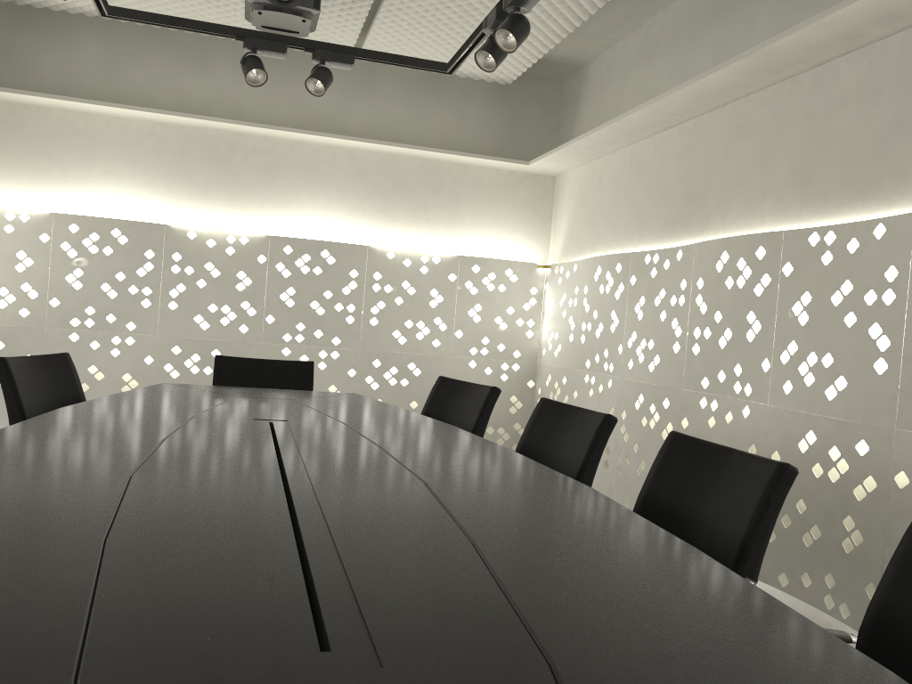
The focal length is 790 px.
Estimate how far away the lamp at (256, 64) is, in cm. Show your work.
Edges: (255, 38), (255, 87)
Actual size ~ 20.2 cm
Size in pixels = 87 - 38 = 49 px
Depth = focal length * actual size / size in pixels = 790 * 20.2 / 49 = 325.7 cm
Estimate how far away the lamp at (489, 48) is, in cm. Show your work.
Edges: (501, 0), (483, 71)
Actual size ~ 26.1 cm
Size in pixels = sqrt((501 - 483)**2 + (71 - 0)**2) = 73 px
Depth = focal length * actual size / size in pixels = 790 * 26.1 / 73 = 282.5 cm
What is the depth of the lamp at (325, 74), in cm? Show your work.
Edges: (330, 50), (318, 97)
Actual size ~ 20.2 cm
Size in pixels = sqrt((330 - 318)**2 + (97 - 50)**2) = 49 px
Depth = focal length * actual size / size in pixels = 790 * 20.2 / 49 = 325.7 cm
